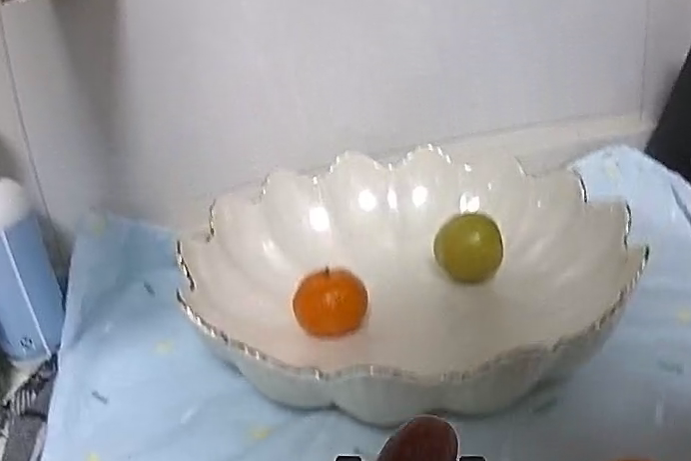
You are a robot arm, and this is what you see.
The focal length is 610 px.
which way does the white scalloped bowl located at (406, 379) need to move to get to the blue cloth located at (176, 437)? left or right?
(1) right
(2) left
(2) left
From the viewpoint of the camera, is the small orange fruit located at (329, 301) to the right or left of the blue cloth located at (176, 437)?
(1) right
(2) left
(1) right
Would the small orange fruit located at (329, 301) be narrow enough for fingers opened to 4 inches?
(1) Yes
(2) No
(1) Yes
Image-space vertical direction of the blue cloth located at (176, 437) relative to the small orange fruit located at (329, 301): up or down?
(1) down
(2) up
(1) down
